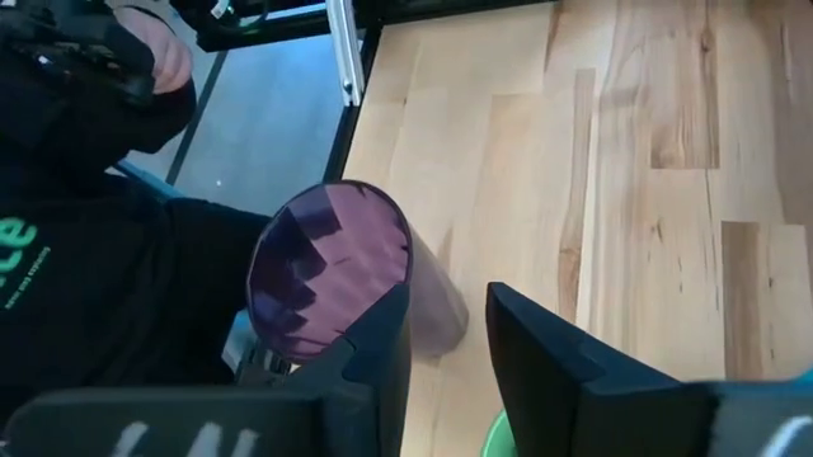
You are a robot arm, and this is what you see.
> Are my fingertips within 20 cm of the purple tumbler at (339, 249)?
yes
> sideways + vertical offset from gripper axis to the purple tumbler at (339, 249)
left: 4.9 cm, down: 2.9 cm
